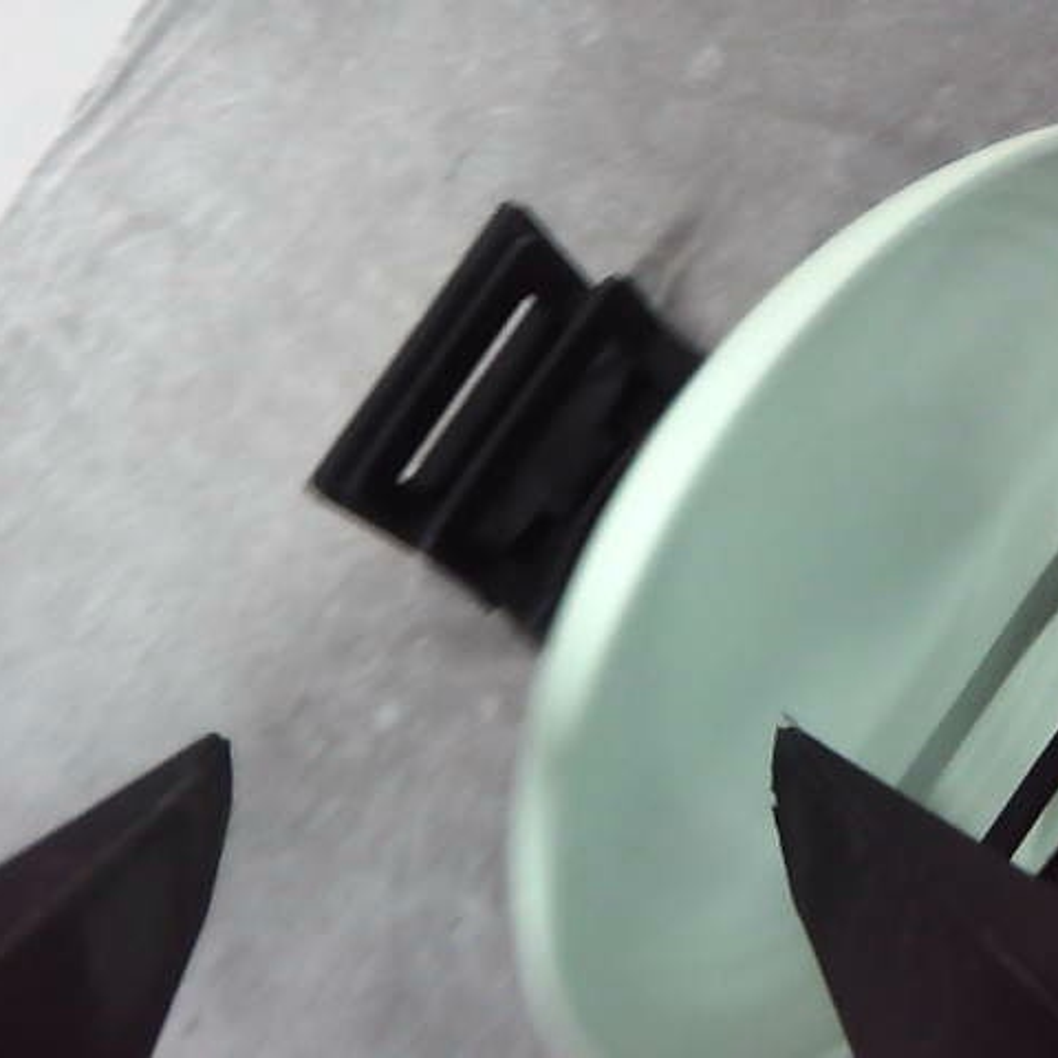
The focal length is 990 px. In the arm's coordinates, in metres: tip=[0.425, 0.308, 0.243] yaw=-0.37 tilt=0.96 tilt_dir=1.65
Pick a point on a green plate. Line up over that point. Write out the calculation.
Green plate: at (953, 395)
Going straight down, the gripper lands at: (728, 851)
Error right in the image ≈ 0.054 m
Error up in the image ≈ 0.077 m
Image right, in the arm's axes = (cos(yaw), sin(yaw)) = (cos(-0.37), sin(-0.37)) = (0.932, -0.362)
Image up, in the arm's axes = (-sin(yaw), cos(yaw)) = (0.362, 0.932)
Move = error right · image right + error up · image up = 0.054 · (0.932, -0.362) + 0.077 · (0.362, 0.932) = (0.078, 0.052) m
New position = tip + move = (0.425, 0.308) + (0.078, 0.052) = (0.503, 0.360) m
Length of the move = √(0.078² + 0.052²) = 0.094 m
Lined up before the move (within 0.02 m)? 0.094 ≥ 0.02, so no
